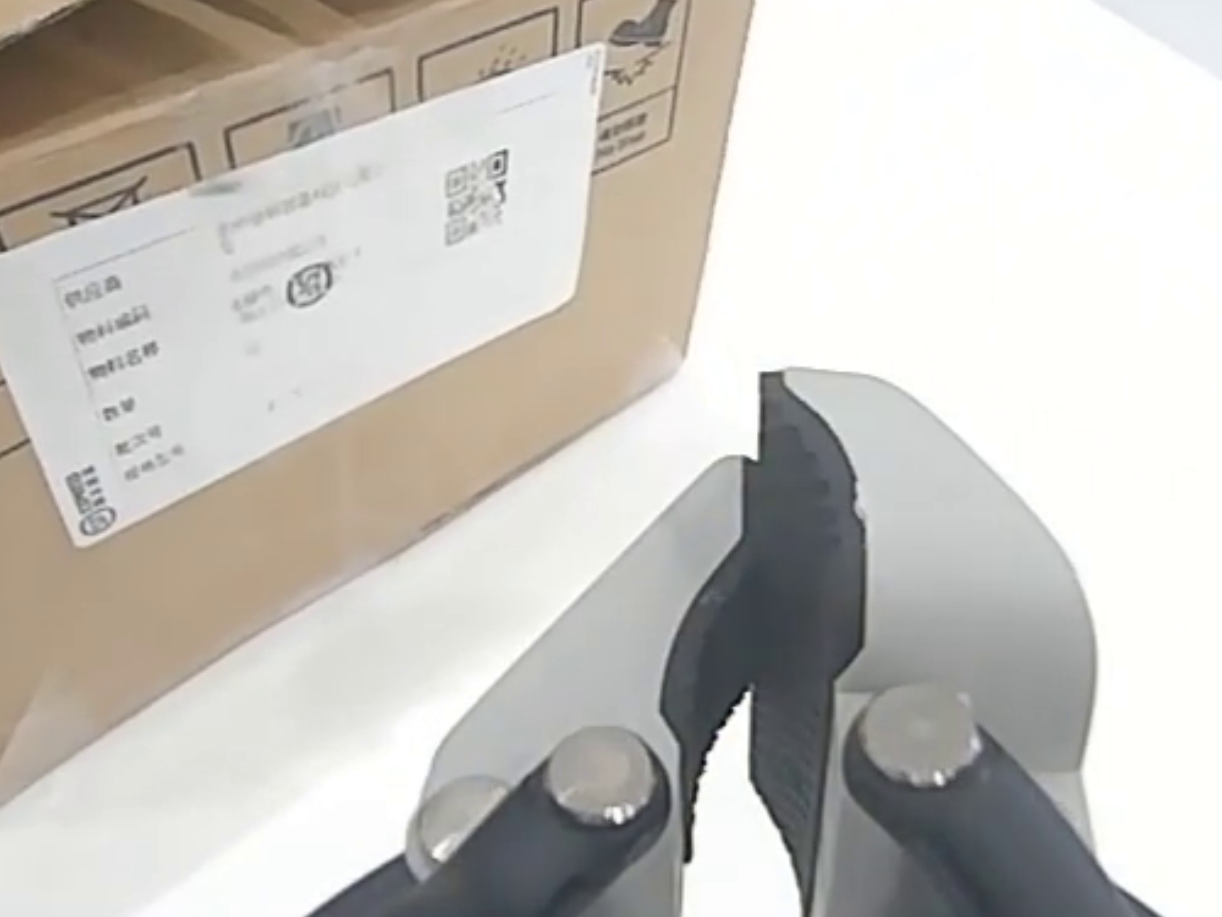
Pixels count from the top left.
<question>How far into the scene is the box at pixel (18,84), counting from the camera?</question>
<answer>approx. 17.9 cm</answer>
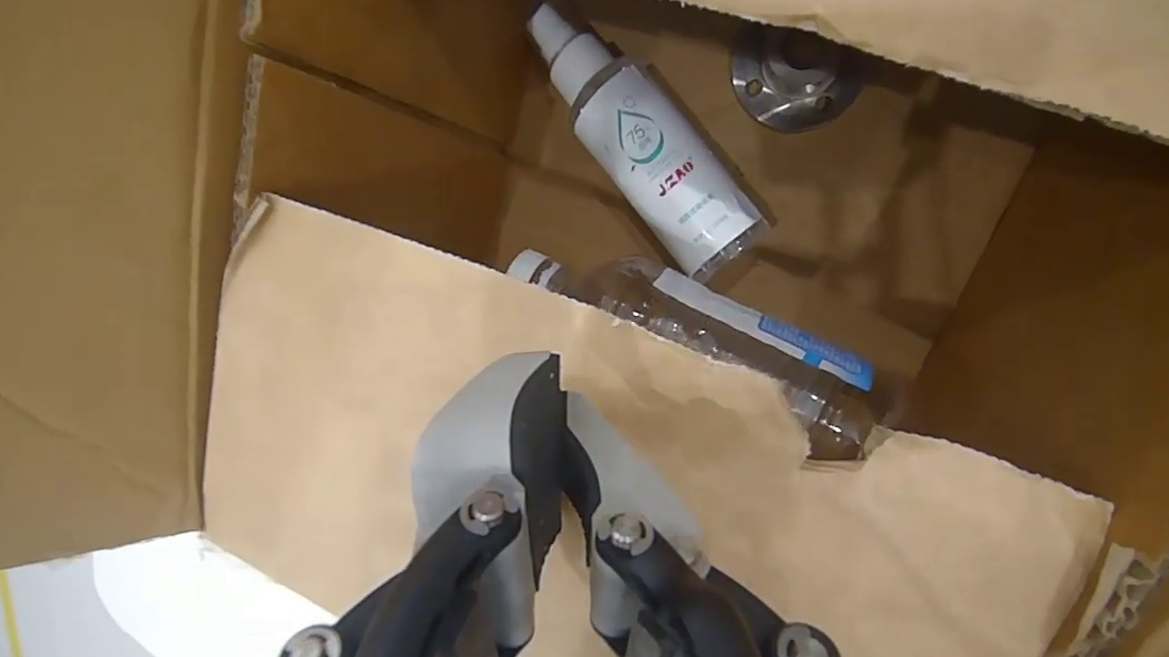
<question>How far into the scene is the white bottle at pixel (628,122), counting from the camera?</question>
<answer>approx. 20.4 cm</answer>
